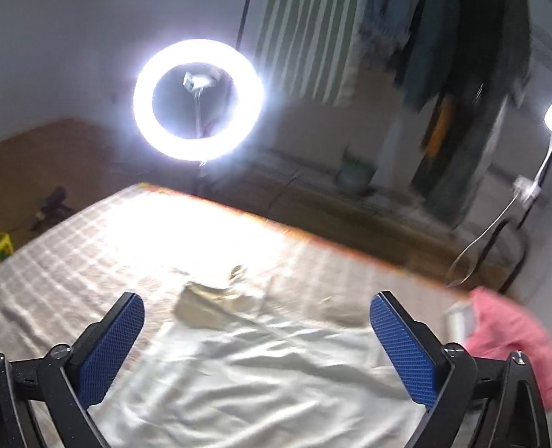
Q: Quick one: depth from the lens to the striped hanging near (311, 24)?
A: roughly 794 millimetres
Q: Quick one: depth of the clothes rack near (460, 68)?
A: roughly 550 millimetres
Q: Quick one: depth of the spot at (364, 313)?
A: roughly 403 millimetres
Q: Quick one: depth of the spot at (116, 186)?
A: roughly 1170 millimetres
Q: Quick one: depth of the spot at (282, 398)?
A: roughly 261 millimetres
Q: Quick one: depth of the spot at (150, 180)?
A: roughly 1281 millimetres
